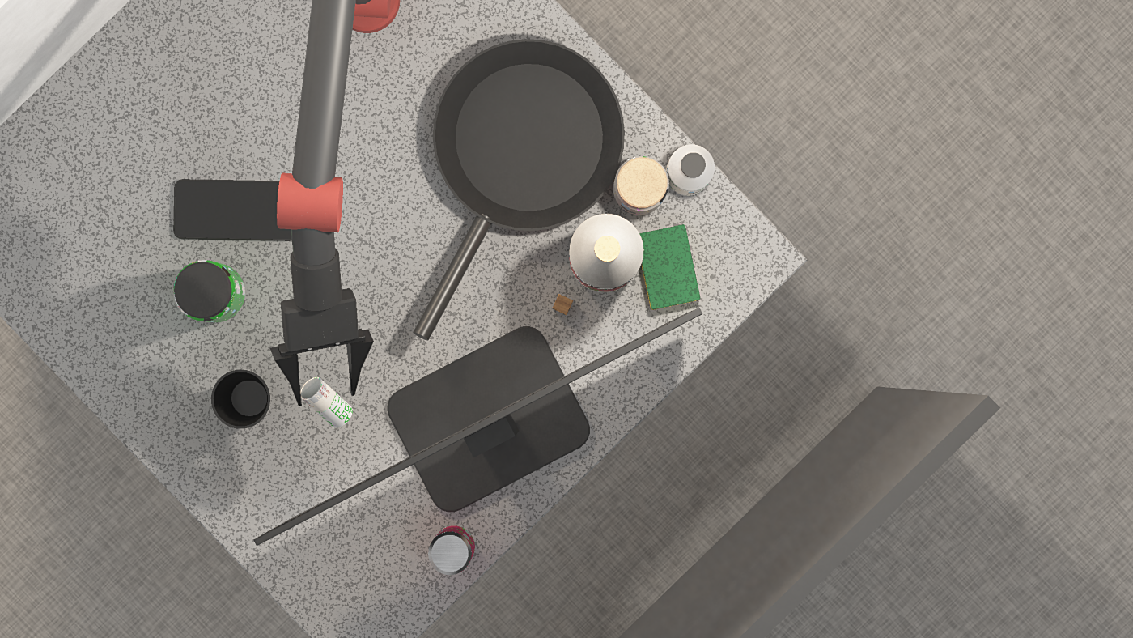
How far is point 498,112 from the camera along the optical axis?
373.7 centimetres

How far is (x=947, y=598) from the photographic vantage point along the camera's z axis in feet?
15.039

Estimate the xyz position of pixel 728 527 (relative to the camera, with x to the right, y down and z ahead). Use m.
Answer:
(0.251, 0.323, 4.586)

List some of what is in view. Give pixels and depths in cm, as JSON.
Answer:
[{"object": "sponge", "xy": [668, 267], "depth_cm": 370.0}, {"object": "jar", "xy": [641, 185], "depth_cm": 361.0}]

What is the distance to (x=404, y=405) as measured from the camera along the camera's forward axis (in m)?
3.726

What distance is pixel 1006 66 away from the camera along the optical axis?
15.078 ft

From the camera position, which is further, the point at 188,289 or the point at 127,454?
the point at 127,454

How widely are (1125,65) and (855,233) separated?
0.493 meters

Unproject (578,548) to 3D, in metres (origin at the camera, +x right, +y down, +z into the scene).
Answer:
(0.018, 0.356, 4.585)

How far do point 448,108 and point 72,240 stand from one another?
0.505 metres

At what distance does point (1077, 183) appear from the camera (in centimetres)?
459.3

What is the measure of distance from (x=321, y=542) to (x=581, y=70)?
0.678 meters

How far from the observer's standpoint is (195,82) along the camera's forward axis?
3.742 m

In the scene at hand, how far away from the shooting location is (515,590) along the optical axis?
458.4 cm

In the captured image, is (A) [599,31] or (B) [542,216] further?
(A) [599,31]

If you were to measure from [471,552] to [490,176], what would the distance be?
0.484 m

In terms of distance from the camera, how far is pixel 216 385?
363.4 cm
